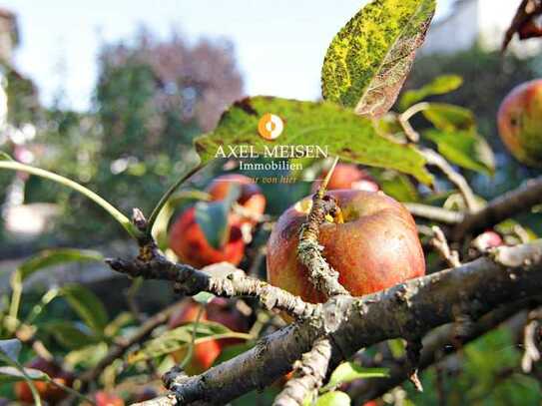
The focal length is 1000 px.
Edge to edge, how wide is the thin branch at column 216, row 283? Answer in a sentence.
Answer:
From the image, the width of the thin branch at column 216, row 283 is estimated at 0.5 in.
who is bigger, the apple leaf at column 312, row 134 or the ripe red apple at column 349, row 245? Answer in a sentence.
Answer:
The larger object between the apple leaf at column 312, row 134 and the ripe red apple at column 349, row 245 turns out to be the apple leaf.
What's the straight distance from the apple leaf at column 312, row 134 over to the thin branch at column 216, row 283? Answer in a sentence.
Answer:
The Euclidean distance from the apple leaf at column 312, row 134 to the thin branch at column 216, row 283 measures 3.0 in.
